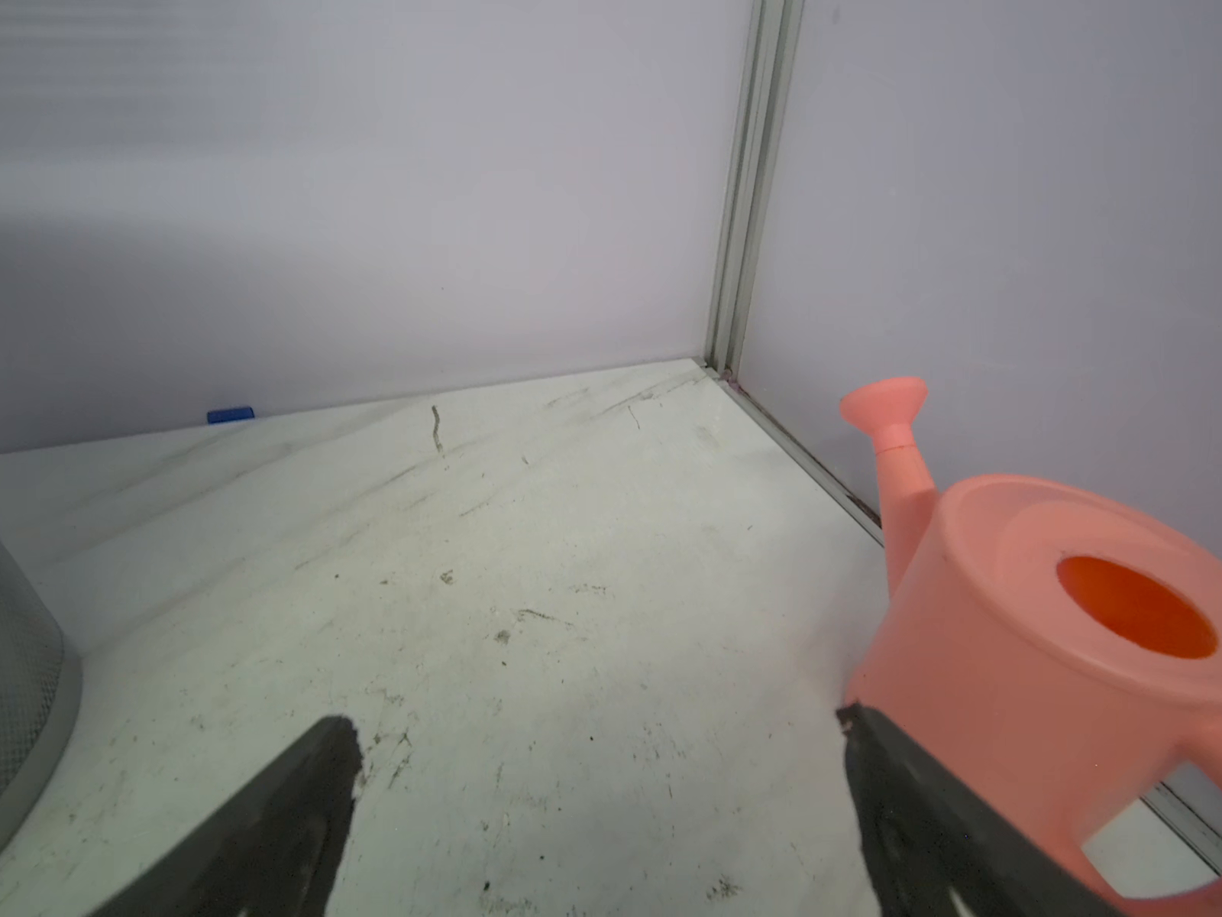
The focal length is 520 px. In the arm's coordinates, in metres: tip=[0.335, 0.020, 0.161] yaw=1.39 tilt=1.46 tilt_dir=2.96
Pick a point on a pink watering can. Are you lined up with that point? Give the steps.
Pink watering can: at (1073, 654)
Spot straight below the gripper: below the image
Error right in the image ≈ 0.143 m
Error up in the image ≈ 0.042 m
Image right, in the arm's axes = (cos(yaw), sin(yaw)) = (cos(1.39), sin(1.39)) = (0.180, 0.984)
Image up, in the arm's axes = (-sin(yaw), cos(yaw)) = (-0.984, 0.180)
Move = error right · image right + error up · image up = 0.143 · (0.180, 0.984) + 0.042 · (-0.984, 0.180) = (-0.016, 0.148) m
Target = tip + move = (0.335, 0.020) + (-0.016, 0.148) = (0.319, 0.168) m
Length of the move = √((-0.016)² + 0.148²) = 0.149 m
Lined up (within 0.02 m)? 0.149 ≥ 0.02, so no
